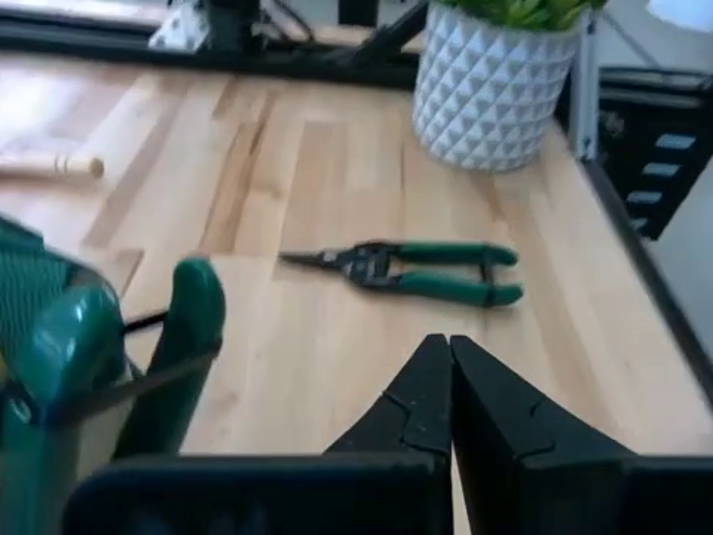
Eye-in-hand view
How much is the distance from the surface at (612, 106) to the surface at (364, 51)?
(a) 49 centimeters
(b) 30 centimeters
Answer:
b
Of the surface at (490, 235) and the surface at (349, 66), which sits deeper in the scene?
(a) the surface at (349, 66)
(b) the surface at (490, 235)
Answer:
a
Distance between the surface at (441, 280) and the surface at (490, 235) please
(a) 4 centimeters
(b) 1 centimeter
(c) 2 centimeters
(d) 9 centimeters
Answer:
d
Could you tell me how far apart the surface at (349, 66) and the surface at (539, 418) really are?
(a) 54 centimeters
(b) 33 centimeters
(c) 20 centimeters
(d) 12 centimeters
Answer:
a
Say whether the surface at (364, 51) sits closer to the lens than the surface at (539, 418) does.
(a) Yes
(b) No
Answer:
b
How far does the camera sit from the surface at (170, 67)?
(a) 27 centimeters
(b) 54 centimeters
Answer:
b
